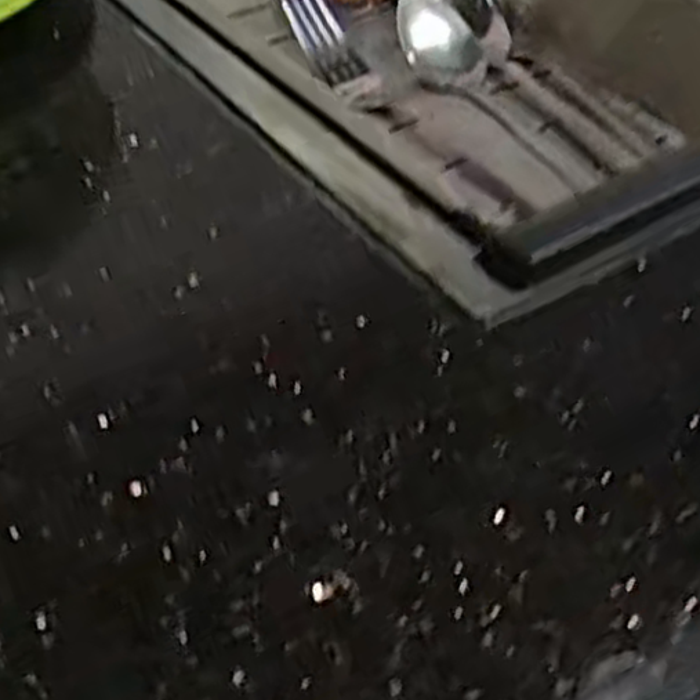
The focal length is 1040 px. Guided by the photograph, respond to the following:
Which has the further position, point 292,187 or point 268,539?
point 292,187

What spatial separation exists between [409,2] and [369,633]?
0.337 meters

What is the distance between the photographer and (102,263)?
0.311 metres

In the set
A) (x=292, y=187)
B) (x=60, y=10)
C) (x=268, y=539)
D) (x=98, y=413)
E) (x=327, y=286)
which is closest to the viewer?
(x=268, y=539)

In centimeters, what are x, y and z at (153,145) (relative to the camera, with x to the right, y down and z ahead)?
(-6.6, -6.9, 35.4)

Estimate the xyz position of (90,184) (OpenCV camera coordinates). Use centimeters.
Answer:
(-8.3, -5.3, 33.9)

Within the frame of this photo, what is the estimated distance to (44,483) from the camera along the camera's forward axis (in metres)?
0.251

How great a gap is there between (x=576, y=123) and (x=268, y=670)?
0.980ft

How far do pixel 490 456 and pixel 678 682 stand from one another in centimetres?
6.9

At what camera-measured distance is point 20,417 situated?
266 millimetres

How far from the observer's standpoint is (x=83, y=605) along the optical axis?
0.228 m

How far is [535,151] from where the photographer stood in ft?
1.422

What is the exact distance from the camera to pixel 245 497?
24.7 centimetres

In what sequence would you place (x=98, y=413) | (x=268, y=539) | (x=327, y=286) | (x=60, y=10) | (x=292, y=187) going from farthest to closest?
(x=60, y=10), (x=292, y=187), (x=327, y=286), (x=98, y=413), (x=268, y=539)

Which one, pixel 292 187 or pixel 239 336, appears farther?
pixel 292 187

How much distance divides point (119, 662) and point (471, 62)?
0.337 metres

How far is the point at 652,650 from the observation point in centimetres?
22.0

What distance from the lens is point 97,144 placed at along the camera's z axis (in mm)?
355

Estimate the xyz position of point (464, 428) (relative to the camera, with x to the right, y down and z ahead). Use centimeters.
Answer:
(2.9, 2.0, 26.5)

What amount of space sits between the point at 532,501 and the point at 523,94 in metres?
0.261

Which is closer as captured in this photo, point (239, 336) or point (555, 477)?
point (555, 477)

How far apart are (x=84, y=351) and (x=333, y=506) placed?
0.085 meters

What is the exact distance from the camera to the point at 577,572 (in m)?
0.233
